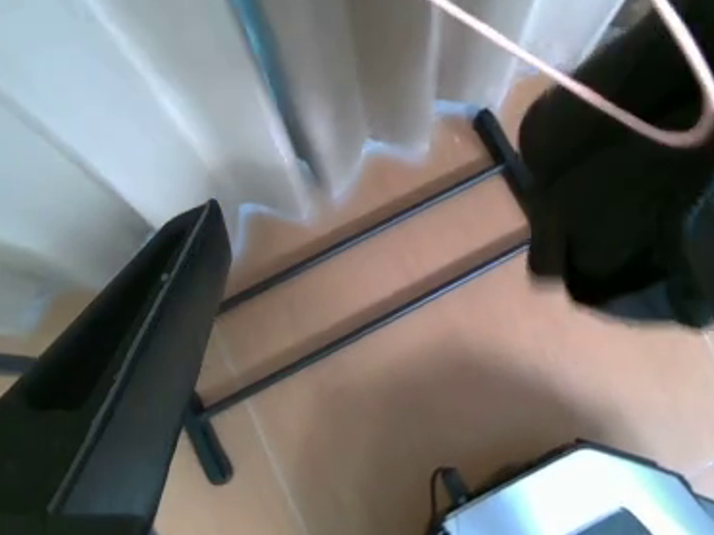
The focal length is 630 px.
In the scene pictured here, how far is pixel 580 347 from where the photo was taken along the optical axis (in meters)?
1.182

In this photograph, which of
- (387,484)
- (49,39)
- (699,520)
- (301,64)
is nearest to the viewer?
(49,39)

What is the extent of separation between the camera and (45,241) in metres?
0.982

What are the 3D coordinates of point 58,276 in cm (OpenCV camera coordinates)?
(-53.0, 1.3, 119.1)

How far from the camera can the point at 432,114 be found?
1.111m

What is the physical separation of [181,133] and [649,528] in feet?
2.856

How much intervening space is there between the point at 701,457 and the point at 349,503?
25.89 inches

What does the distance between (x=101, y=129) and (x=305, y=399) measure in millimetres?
641

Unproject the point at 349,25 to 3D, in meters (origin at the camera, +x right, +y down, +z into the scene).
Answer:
(-0.009, -0.323, 0.835)

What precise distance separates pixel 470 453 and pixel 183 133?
0.739 m

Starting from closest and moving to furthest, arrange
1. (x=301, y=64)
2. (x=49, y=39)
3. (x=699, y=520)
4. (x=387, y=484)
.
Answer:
(x=49, y=39) < (x=301, y=64) < (x=699, y=520) < (x=387, y=484)

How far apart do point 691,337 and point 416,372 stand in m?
0.536

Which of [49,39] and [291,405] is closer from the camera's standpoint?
[49,39]

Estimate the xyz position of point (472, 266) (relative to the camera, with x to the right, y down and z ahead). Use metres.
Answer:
(0.228, -0.004, 1.223)

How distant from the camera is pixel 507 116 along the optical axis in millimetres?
1291

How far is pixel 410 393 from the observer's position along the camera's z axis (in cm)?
118.9

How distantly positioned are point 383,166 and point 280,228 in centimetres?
24.2

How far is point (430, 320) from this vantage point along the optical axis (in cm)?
121.3

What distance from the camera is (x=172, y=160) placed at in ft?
3.029

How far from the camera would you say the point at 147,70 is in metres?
0.765

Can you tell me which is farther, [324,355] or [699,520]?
[324,355]

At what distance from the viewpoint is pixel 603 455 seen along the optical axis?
2.977 ft
